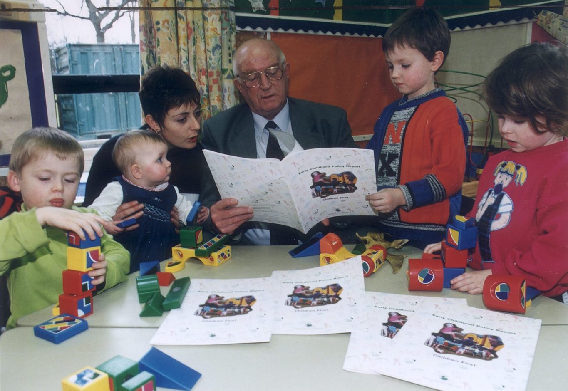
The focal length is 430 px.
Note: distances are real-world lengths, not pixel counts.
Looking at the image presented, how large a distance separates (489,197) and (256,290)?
0.67 metres

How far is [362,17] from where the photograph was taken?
2723mm

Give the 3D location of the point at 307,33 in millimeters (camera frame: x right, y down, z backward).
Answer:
(139, -946, -2490)

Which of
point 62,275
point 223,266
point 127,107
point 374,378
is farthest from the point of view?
point 127,107

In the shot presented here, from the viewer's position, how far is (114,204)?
1361mm

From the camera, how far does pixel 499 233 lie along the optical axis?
109 centimetres

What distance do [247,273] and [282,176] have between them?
257mm

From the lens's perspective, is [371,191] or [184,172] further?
[184,172]

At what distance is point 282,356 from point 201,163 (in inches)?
44.1

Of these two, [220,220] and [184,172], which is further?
[184,172]

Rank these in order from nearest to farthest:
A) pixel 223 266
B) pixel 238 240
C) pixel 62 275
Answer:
pixel 62 275
pixel 223 266
pixel 238 240

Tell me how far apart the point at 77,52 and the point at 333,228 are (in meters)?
1.19

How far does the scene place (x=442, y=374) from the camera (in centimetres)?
63

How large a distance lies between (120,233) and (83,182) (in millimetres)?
266

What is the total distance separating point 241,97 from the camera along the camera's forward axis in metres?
2.28

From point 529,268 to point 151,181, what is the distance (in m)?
1.11

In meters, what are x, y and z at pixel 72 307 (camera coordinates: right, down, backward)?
(-0.41, 0.22, -0.83)

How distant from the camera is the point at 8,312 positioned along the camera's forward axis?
101 centimetres

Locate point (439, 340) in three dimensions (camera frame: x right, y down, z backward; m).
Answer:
(0.26, 0.25, -0.72)

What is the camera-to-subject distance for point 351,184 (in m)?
1.12

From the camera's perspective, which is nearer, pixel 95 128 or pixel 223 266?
pixel 223 266

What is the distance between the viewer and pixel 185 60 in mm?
2035

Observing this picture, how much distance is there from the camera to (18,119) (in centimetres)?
109
